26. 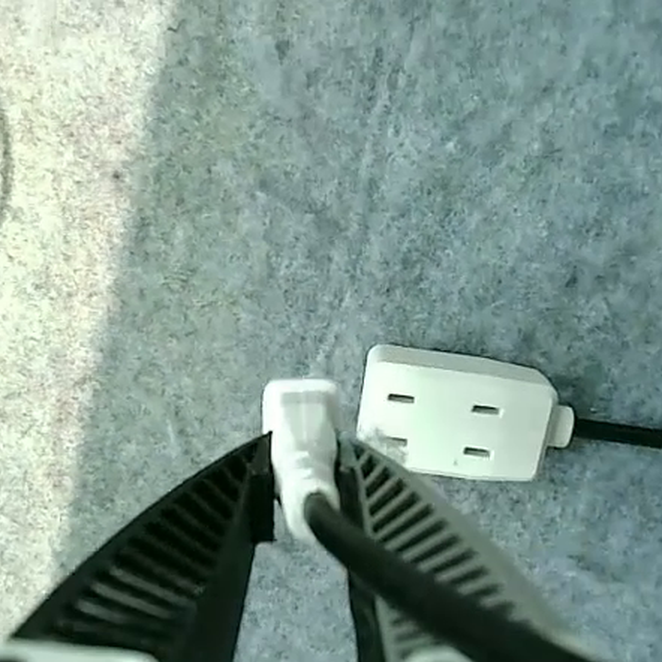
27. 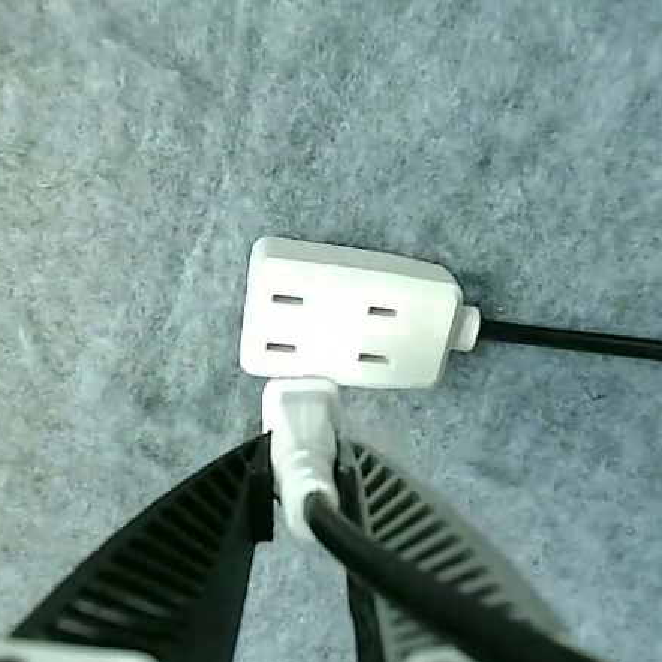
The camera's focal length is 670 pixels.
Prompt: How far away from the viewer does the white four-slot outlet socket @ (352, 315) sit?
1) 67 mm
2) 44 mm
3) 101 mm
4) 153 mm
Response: 4) 153 mm

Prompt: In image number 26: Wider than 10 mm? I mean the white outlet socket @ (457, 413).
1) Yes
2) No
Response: 1) Yes

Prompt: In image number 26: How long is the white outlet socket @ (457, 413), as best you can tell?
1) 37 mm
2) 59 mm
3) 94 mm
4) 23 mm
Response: 2) 59 mm

